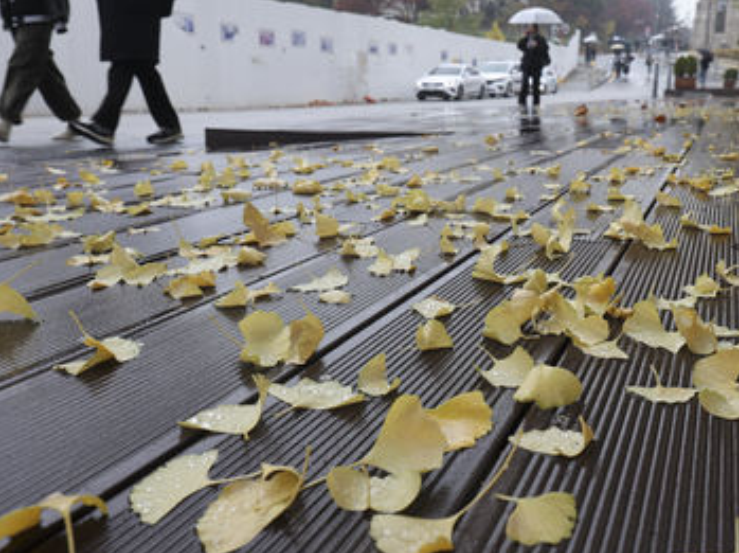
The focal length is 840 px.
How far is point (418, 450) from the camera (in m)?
1.450
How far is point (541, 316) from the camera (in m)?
1.852
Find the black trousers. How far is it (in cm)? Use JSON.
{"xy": [34, 77], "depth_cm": 472.5}
